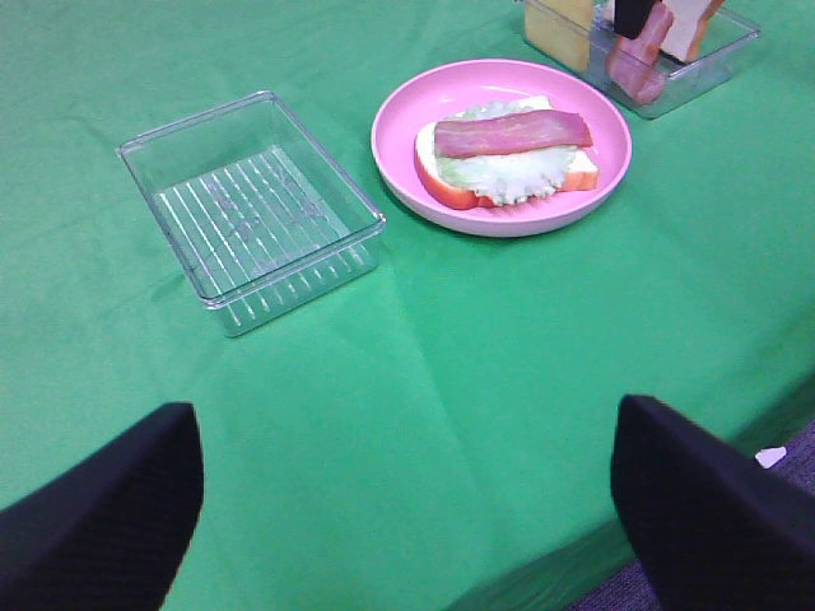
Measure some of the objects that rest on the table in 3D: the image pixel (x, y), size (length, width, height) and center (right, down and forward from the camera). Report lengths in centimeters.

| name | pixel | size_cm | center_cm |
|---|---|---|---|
| clear plastic container | [260, 220] | [19.1, 13.2, 5.0] | [-11.7, -7.8, 47.4] |

